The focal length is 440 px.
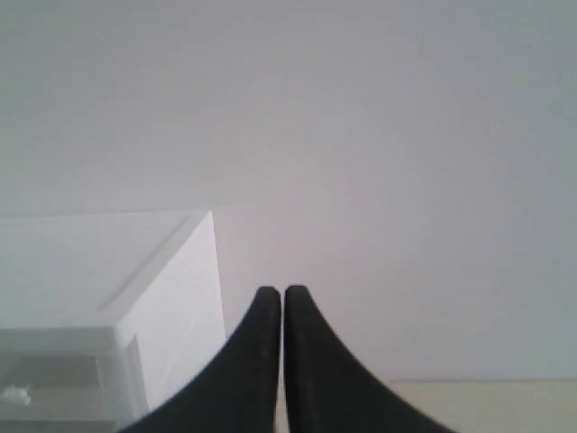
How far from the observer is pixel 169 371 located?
36.5 centimetres

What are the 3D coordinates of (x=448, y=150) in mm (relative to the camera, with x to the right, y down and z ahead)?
(173, -52, 480)

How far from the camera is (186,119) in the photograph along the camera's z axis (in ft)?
1.61

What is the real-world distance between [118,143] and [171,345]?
24.6cm

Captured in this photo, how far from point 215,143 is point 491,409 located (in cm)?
43.9

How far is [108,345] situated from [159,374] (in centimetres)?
7.2

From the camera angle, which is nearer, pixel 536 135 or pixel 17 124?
pixel 536 135

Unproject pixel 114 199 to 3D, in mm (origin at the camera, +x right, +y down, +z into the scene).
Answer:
(-204, 2, 528)

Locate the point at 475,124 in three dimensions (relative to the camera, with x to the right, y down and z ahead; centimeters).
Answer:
(19.8, -7.8, 47.0)

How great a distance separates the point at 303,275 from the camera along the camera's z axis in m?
0.54

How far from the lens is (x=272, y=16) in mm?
452

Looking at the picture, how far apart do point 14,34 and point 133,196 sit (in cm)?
21.0

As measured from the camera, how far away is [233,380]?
0.240 ft

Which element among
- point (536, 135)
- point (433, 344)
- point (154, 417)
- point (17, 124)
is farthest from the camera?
point (433, 344)

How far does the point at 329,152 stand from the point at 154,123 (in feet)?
0.65

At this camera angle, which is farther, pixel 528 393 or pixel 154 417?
pixel 528 393

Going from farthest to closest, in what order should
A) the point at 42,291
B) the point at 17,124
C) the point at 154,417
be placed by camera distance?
1. the point at 17,124
2. the point at 42,291
3. the point at 154,417

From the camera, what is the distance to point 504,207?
494 millimetres

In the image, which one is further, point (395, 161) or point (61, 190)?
point (61, 190)

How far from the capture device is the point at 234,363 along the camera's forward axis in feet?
0.26

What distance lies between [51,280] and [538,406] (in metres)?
0.53

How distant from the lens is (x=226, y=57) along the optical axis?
0.47 metres

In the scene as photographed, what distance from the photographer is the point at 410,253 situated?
1.698 ft
